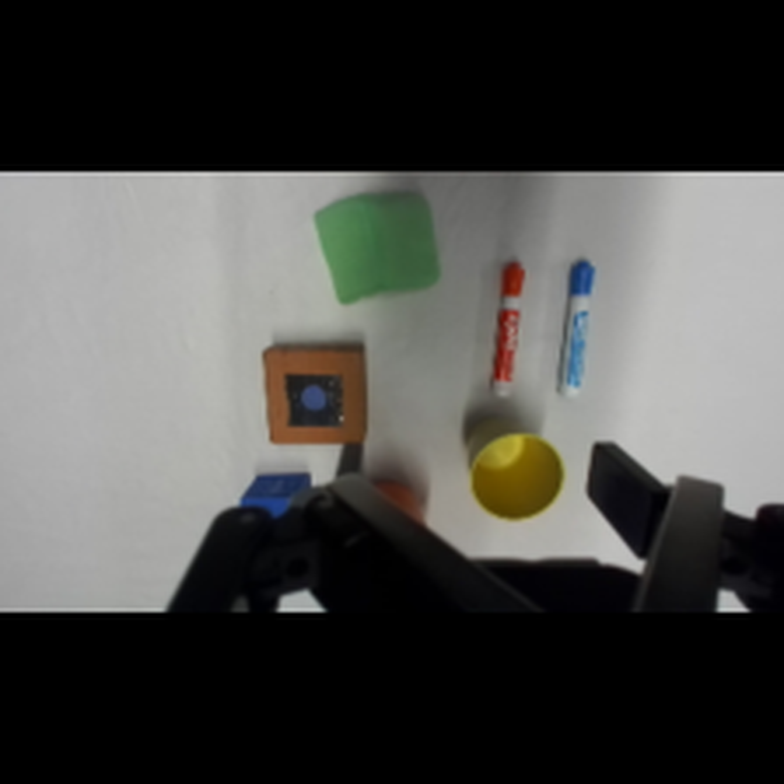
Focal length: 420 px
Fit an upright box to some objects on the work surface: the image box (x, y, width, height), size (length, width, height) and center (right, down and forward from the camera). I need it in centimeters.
1. green cloth: [315, 192, 126, 112], [10.2, 8.5, 2.8], [-1.2, -13.2, 38.4] cm
2. yellow cup: [469, 420, 98, 102], [8.5, 8.1, 7.7], [11.2, 6.6, 40.5] cm

